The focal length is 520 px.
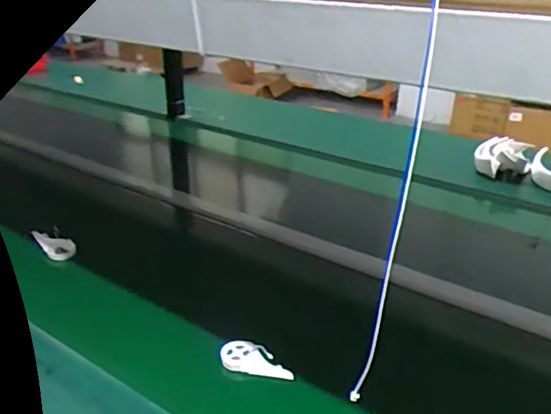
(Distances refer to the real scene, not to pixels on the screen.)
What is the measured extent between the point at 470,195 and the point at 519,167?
128mm

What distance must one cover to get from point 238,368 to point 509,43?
515mm

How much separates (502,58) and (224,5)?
0.19 meters

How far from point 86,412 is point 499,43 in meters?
0.55

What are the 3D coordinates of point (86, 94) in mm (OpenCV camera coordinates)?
(-776, -460, 2126)

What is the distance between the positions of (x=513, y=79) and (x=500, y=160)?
102.1cm

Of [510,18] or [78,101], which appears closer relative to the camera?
[510,18]

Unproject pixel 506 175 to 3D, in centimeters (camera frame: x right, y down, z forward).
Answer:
(54.6, -7.5, 122.8)

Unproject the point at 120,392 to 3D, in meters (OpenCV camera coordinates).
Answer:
(-0.181, 0.216, 0.607)

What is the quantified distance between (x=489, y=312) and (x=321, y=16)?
60.8 centimetres

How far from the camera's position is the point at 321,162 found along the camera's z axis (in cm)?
139.1

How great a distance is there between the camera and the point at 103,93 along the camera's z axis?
83.98 inches

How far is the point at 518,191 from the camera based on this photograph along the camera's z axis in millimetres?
1181

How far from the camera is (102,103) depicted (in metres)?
2.08

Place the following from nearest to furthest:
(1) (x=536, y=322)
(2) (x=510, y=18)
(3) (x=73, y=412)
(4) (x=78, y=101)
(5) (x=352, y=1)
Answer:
(2) (x=510, y=18), (5) (x=352, y=1), (3) (x=73, y=412), (1) (x=536, y=322), (4) (x=78, y=101)

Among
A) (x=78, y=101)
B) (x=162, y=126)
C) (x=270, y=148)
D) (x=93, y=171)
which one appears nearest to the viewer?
(x=93, y=171)

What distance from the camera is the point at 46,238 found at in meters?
0.94

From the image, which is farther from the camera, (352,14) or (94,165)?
(94,165)

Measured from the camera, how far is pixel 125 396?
601 millimetres

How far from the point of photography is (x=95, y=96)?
212.8 centimetres

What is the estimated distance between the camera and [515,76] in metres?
0.26

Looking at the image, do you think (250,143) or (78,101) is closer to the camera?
(250,143)
